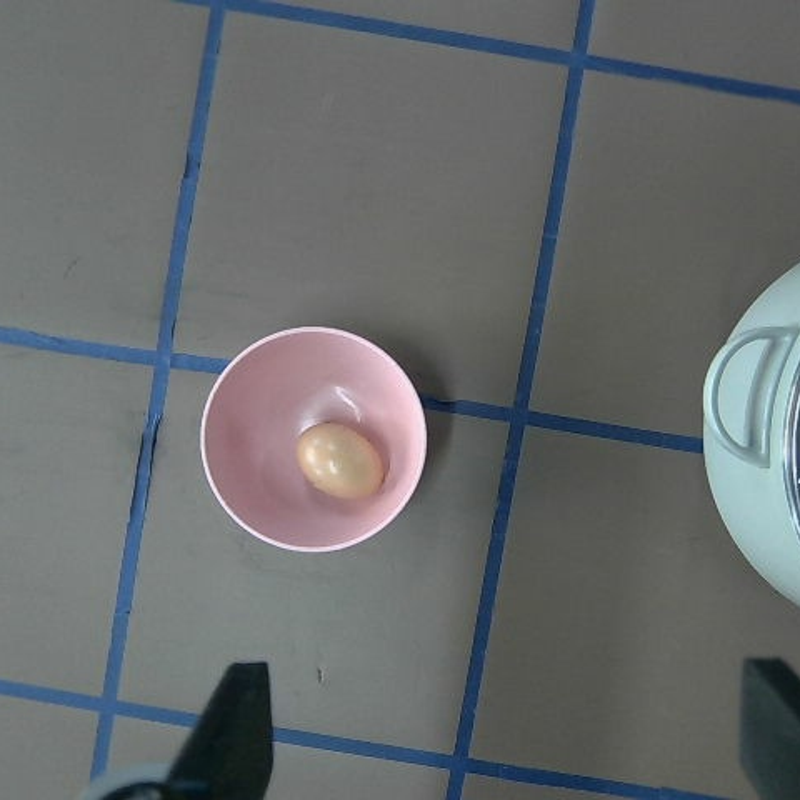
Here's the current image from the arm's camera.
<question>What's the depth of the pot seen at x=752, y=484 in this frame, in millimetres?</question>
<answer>421 millimetres.</answer>
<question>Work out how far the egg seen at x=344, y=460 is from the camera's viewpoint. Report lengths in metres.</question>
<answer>0.478 metres.</answer>
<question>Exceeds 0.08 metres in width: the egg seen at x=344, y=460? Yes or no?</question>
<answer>No.</answer>
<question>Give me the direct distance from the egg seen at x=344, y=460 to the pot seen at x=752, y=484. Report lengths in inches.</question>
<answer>9.3 inches.</answer>
